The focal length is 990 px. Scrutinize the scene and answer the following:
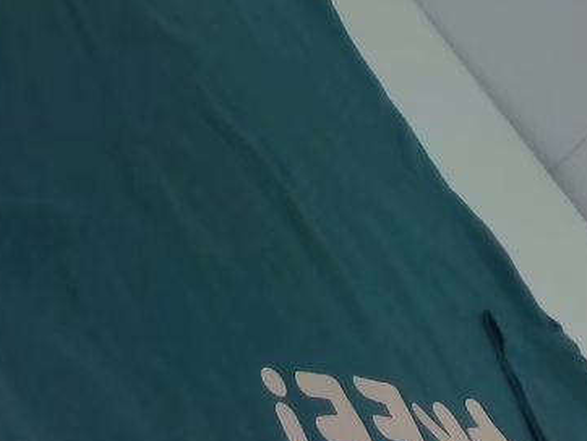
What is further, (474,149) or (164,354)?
(474,149)

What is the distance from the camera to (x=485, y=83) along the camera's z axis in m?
1.153

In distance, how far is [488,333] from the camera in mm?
584

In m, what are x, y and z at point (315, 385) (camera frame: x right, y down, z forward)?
(0.009, 0.067, 0.402)

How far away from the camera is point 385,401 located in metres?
0.434

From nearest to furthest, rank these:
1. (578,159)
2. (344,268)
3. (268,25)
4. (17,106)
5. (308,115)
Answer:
(17,106) → (344,268) → (308,115) → (268,25) → (578,159)

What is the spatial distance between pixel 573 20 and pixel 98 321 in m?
0.889

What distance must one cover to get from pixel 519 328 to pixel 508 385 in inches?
3.31

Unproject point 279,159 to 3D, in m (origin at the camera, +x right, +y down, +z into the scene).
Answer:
(-0.008, -0.034, 0.551)

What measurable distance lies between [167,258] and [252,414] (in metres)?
0.074

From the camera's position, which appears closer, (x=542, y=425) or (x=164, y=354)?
(x=164, y=354)

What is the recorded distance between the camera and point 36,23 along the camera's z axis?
45.7 centimetres

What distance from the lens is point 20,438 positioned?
10.54 inches

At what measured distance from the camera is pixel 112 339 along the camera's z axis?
12.99 inches

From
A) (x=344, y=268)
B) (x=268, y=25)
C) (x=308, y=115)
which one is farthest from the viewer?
(x=268, y=25)

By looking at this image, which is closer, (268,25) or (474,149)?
(268,25)

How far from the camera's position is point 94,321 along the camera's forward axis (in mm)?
330

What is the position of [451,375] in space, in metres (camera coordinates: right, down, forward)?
(0.079, 0.078, 0.505)

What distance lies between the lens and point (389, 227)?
595 millimetres

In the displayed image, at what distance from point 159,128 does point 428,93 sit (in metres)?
0.518

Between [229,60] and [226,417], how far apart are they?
313 mm

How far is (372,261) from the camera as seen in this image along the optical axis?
1.770 feet

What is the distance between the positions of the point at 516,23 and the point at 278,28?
1.641 ft
